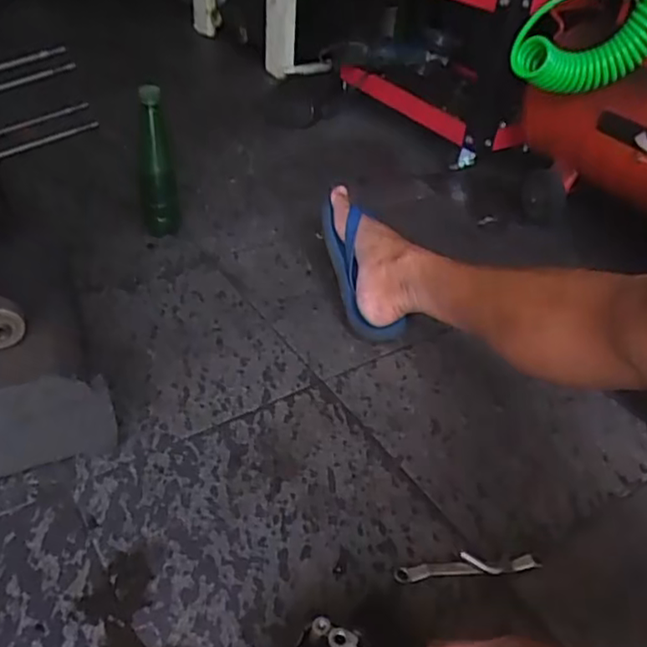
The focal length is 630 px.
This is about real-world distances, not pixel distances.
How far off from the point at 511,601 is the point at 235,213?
72.9 centimetres

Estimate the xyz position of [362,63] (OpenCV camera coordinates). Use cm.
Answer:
(8.4, -55.8, 135.8)

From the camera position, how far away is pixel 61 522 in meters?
0.585

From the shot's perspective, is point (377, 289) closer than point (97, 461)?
No

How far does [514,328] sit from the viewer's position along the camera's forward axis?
0.632 metres

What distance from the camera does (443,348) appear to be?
811 mm

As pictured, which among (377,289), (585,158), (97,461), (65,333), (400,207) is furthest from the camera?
(400,207)

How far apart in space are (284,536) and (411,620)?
13.5 centimetres

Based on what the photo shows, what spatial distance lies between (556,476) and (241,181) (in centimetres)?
75.5

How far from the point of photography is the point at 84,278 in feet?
2.774

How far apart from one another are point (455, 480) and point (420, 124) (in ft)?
2.707

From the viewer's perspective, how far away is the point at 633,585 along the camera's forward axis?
57.4 centimetres

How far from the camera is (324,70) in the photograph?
1.522m

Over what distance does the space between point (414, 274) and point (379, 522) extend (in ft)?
0.984

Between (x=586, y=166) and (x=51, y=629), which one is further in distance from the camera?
(x=586, y=166)

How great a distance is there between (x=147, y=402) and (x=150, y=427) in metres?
0.034

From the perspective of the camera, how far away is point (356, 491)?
2.087ft

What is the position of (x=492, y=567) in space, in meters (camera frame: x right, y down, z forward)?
(0.155, 0.223, 0.578)

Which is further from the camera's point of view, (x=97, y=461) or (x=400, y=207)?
(x=400, y=207)

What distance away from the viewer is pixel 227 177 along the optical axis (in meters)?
1.164

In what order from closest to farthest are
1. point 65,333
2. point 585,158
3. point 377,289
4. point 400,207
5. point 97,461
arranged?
point 65,333 → point 97,461 → point 377,289 → point 585,158 → point 400,207

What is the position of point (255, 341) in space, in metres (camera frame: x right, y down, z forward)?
(-0.086, 0.023, 0.799)

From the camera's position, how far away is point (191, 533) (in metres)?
0.588
